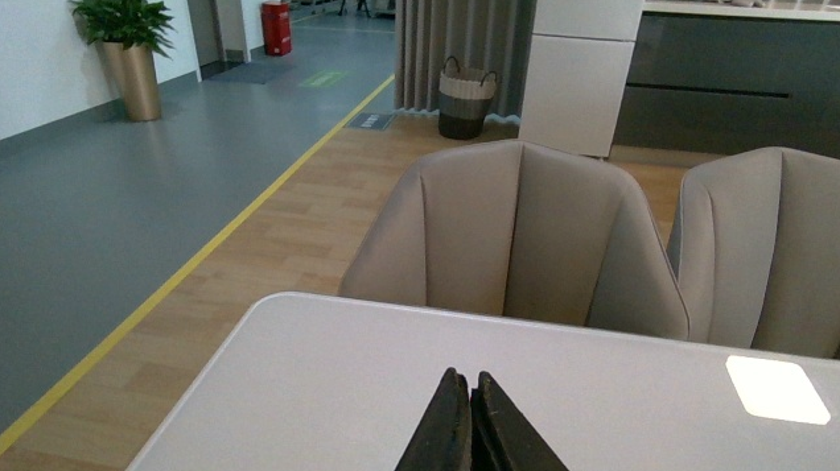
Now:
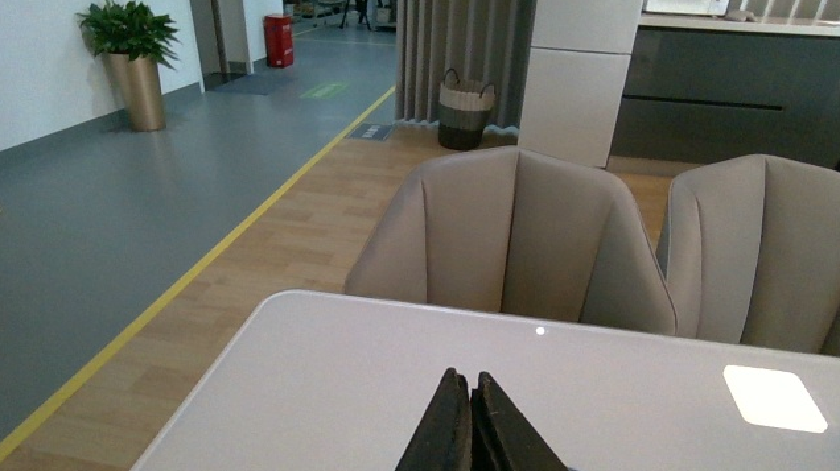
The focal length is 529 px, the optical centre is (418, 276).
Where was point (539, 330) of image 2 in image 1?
[543, 334]
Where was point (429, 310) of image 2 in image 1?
[429, 313]
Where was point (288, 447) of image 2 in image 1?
[279, 464]
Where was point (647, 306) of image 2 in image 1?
[658, 308]
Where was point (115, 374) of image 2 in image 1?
[110, 371]
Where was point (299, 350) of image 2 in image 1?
[292, 356]
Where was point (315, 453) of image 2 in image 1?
[307, 470]
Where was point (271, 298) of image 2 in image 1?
[263, 300]
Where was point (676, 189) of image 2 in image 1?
[688, 184]
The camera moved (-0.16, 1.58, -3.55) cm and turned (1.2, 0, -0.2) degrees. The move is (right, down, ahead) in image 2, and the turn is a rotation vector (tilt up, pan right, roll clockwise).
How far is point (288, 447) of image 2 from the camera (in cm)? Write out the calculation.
In image 1: (279, 464)
Lens distortion: small
With the camera's turn undone = (279, 464) rotated by (-1.2, 0, 0.2) degrees = (277, 476)
Shift in y = 476 - 447 = 29 px
Pixels from centre = 476 - 276 = 200 px
Depth = (focal length · move down - pixels from centre · move ahead) / shift = (529 · 1.58 - 200 · (-3.55)) / 29 = (835.82 - (-710)) / 29 = 1545.82 / 29 = 53.3 cm
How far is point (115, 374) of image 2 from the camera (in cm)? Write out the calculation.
In image 1: (110, 371)
Lens distortion: small
With the camera's turn undone = (110, 371) rotated by (-1.2, 0, 0.2) degrees = (108, 381)
Shift in x = 108 - 115 = -7 px, too small to triangulate
Estimated depth ≈ 167.4 cm
